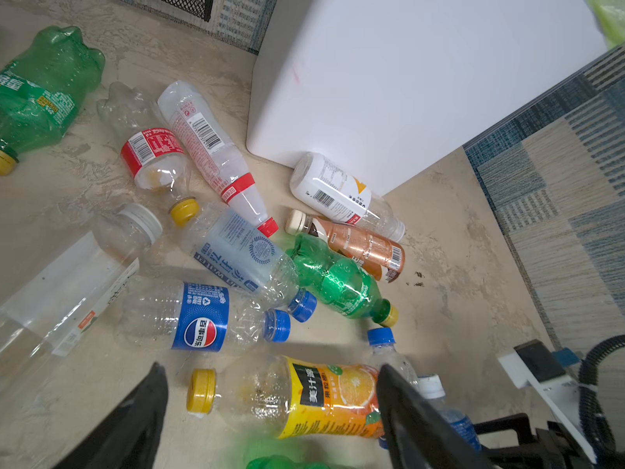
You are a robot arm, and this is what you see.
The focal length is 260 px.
(1) Should the jaws be shifted right to match up with the orange-label bottle @ x=318, y=402? True or false?
Solution: true
(2) Measured only along the gripper's pointing direction, how far away from the fingertips is the orange-label bottle @ x=318, y=402?
Solution: 7.9 centimeters along the approach axis.
(3) How far is the orange-label bottle @ x=318, y=402 displaced vertically from the end effector's aim, in the end effector frame?
Solution: Offset is 14.5 centimeters down.
